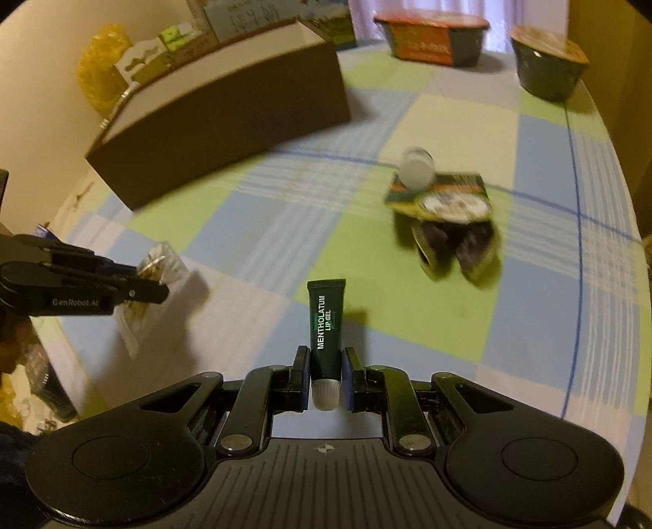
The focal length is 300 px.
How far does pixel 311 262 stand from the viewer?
25.8 cm

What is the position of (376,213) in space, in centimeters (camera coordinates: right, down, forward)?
(4.7, -6.1, 27.0)

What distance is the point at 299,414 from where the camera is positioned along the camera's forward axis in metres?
0.195

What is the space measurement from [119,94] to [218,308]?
163.0cm

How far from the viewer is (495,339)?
0.189 meters

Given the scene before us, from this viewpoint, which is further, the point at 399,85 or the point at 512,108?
the point at 399,85

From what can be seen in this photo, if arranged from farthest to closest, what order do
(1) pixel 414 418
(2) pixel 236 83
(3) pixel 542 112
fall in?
(3) pixel 542 112 > (2) pixel 236 83 > (1) pixel 414 418

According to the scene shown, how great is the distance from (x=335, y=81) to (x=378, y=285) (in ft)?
0.816

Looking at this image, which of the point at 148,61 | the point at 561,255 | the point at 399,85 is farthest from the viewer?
the point at 148,61

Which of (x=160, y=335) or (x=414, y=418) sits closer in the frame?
(x=414, y=418)

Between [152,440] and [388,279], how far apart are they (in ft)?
0.671

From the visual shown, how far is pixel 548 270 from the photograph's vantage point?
0.664ft

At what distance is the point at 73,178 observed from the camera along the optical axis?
1.221 m

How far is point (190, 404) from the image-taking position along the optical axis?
0.069 meters

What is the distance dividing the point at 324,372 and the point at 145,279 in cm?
16.4

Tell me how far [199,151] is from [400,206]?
267 mm

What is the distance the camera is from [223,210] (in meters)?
0.321

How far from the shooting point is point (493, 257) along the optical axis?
0.725ft

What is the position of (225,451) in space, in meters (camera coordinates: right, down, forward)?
(-0.020, 0.035, 0.054)

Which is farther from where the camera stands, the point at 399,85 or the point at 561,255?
the point at 399,85

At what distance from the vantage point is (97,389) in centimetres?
23.9

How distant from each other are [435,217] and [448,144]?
0.516 ft

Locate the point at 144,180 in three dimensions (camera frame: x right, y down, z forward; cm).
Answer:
(-24.5, -13.7, 34.5)
